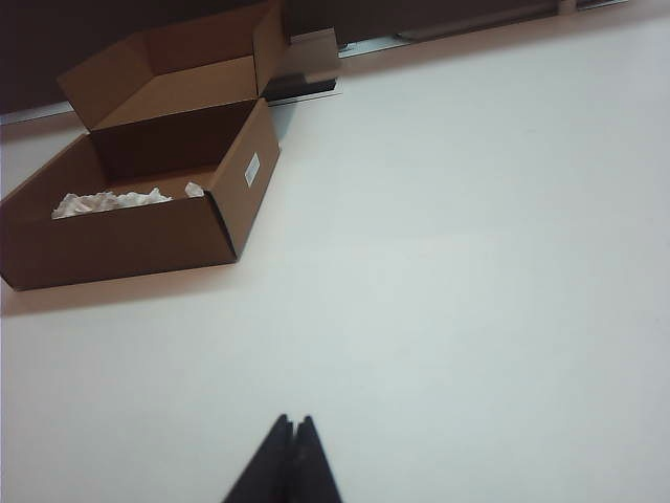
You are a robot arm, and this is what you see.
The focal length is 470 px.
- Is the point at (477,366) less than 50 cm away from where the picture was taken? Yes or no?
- Yes
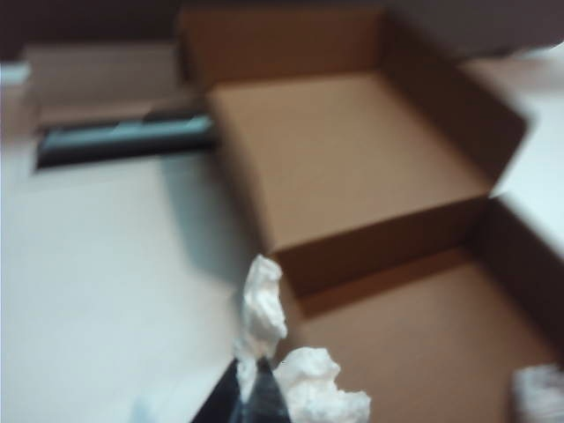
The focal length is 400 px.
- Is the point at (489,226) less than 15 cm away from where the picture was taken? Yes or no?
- No
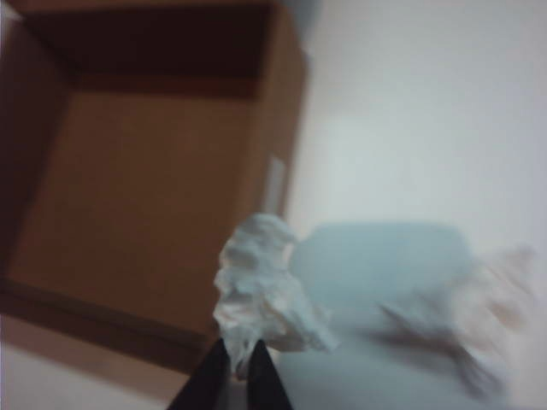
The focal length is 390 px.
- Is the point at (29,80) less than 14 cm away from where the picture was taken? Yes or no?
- No
